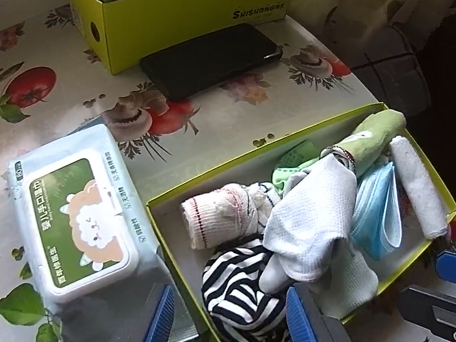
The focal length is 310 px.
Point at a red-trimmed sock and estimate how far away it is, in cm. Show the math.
Location: (214, 212)
Edge pixels: (223, 186), (240, 239)
Span in the image = √((240 - 223)² + (239 - 186)²) = 56 px
Real span ≈ 4.1 cm
Distance from the camera = focal length · real span / span in the image = 310 · 4.1 / 56 = 22.7 cm
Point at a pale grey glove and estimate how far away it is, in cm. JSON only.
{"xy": [311, 227], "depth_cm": 18.7}
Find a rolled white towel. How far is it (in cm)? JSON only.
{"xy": [418, 186], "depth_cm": 25.1}
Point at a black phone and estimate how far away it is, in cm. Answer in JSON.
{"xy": [214, 59], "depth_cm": 32.9}
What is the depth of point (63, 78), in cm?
30.4
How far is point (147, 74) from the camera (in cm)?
31.6
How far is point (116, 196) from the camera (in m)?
0.19
